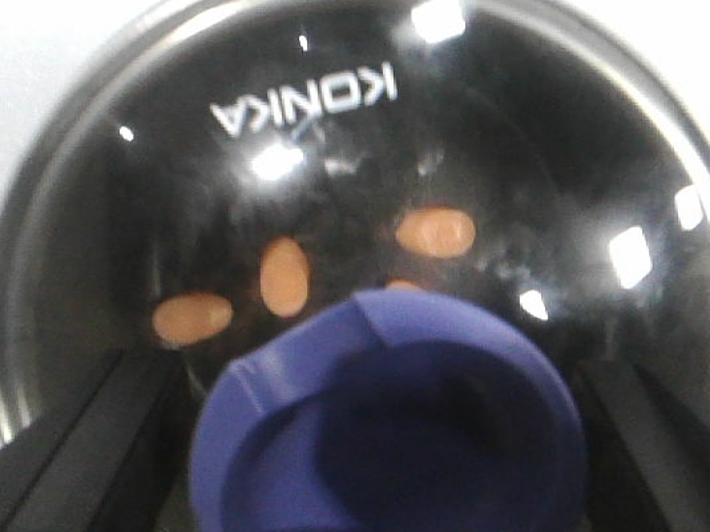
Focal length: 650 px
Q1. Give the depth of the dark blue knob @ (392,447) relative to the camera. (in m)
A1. 0.100

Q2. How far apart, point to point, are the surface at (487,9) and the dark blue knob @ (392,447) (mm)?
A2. 87

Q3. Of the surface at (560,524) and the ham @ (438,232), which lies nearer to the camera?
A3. surface at (560,524)

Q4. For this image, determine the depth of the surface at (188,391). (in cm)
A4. 10.8

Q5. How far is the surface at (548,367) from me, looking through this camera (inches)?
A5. 3.8

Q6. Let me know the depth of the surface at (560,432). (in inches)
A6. 3.8

